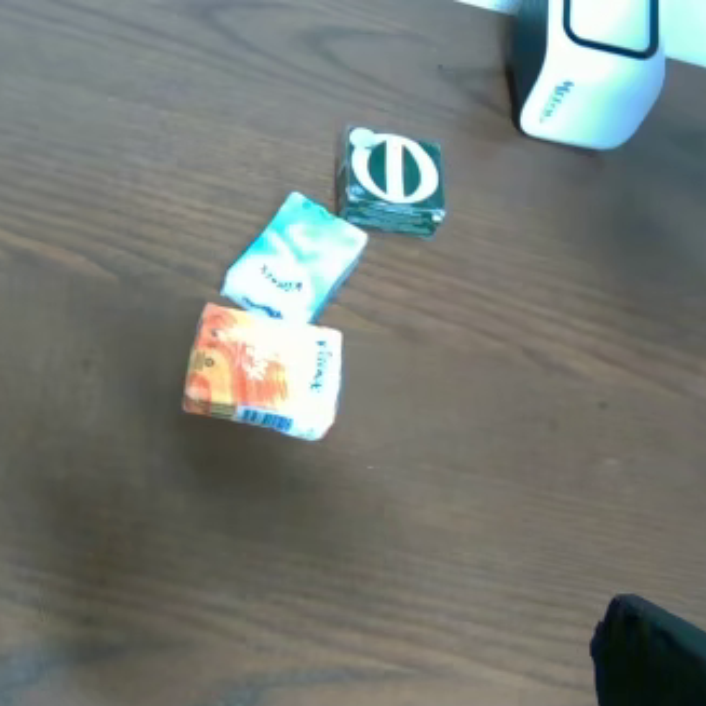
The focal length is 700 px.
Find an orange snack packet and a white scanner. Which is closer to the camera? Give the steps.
Orange snack packet: at (262, 381), depth ≈ 34.3 cm
White scanner: at (588, 46), depth ≈ 46.4 cm
Comparison: 34.3 < 46.4
Closer to the camera: orange snack packet
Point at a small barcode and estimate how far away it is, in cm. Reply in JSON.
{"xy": [277, 422], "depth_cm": 34.6}
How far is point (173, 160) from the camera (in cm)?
43.2
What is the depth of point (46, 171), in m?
0.410
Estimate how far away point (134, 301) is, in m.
0.381
